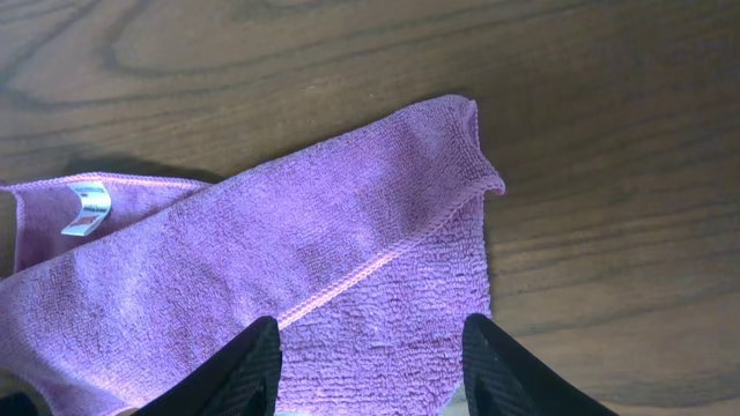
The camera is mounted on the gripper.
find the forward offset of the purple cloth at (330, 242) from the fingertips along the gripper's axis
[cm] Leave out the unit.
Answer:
8.6
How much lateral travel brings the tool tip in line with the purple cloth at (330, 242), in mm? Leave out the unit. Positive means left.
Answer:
+18
